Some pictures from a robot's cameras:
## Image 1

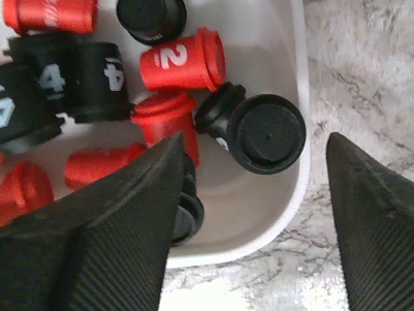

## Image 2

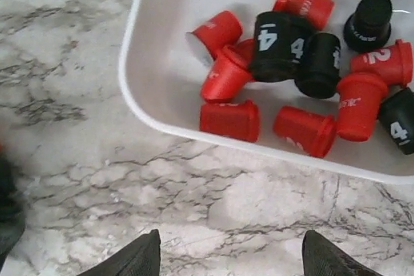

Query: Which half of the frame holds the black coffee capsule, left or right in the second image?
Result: right
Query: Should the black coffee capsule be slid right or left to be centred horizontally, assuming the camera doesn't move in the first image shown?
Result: right
